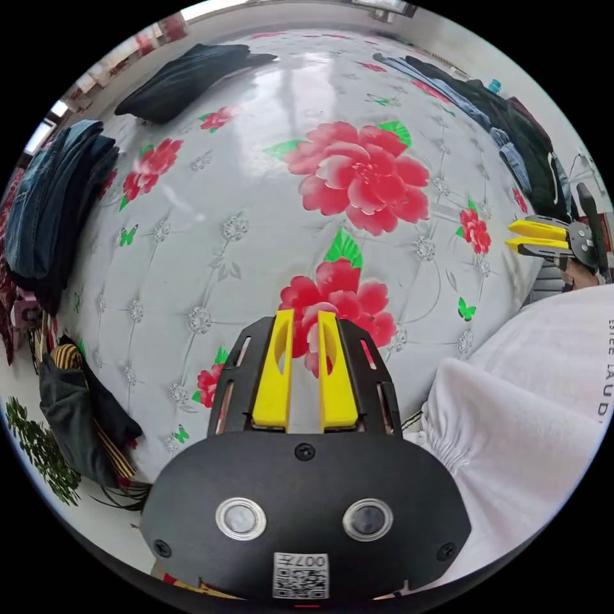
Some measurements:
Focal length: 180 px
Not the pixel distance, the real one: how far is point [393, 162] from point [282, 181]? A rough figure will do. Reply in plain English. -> Around 16 cm, point to point.
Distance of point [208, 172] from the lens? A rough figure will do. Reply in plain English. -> It's roughly 18 cm from the lens.
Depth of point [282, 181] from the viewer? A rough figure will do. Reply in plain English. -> Close to 18 cm.
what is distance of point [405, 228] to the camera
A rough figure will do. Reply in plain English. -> Close to 19 cm.
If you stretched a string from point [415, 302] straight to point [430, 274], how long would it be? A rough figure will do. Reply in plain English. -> Somewhere around 4 cm.
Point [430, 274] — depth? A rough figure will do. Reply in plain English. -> Approximately 19 cm.
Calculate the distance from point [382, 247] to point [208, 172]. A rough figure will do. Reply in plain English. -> Around 25 cm, point to point.
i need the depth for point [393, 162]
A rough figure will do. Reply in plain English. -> Maybe 18 cm.
